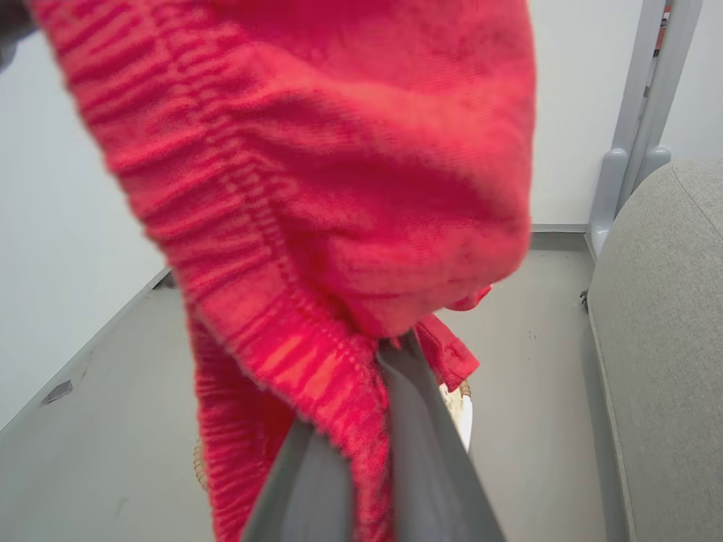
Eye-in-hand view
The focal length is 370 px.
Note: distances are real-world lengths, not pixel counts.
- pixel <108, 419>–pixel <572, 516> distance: 74.2 cm
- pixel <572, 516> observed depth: 42.5 cm
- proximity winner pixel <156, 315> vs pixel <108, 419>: Pixel <108, 419>
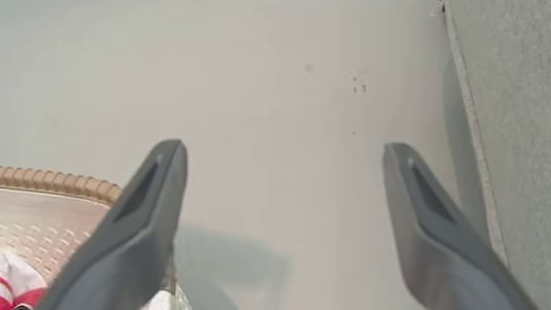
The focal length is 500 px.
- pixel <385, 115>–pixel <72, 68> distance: 33.5 cm
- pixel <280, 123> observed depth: 44.4 cm
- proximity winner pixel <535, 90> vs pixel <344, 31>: Pixel <535, 90>
